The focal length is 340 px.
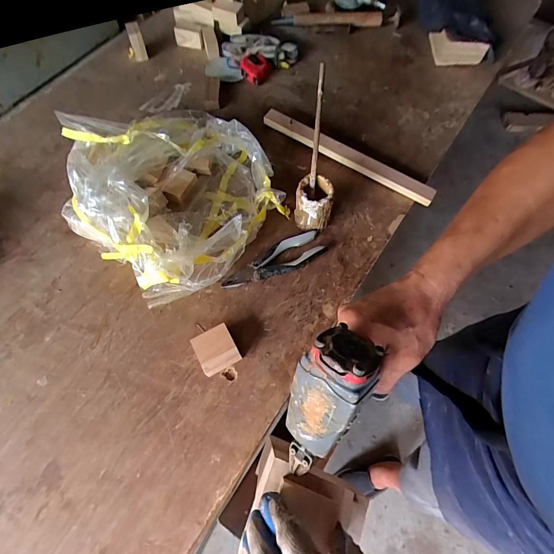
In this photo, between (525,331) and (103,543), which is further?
(103,543)

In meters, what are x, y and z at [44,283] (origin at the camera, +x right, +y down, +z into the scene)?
(-0.406, 0.011, 0.586)

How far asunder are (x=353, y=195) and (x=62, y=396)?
2.013 ft

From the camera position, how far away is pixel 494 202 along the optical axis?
1.104 ft

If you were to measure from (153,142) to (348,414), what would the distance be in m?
0.544

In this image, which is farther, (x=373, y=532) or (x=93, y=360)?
(x=373, y=532)

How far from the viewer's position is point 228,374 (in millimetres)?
537

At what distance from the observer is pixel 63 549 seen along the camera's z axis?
439 mm

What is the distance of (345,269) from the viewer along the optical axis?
2.006 feet

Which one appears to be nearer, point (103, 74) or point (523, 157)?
point (523, 157)

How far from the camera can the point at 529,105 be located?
1.413 metres

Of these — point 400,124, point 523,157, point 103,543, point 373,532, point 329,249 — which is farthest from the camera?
point 373,532

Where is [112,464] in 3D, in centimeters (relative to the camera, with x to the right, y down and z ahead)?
(-23.5, 26.8, 48.1)

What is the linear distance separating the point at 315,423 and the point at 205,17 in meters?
0.888

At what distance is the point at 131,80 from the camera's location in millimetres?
776

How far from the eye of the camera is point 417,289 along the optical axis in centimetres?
32.7

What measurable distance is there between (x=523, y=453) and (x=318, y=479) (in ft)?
0.648

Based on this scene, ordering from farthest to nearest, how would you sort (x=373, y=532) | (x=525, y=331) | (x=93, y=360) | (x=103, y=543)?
(x=373, y=532) > (x=93, y=360) > (x=103, y=543) > (x=525, y=331)

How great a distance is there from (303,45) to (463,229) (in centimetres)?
70.6

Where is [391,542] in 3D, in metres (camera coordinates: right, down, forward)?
(0.352, 0.817, 1.036)

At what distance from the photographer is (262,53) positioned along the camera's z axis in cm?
75.0

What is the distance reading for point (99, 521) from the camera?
452 mm

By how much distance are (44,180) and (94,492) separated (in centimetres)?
56.7
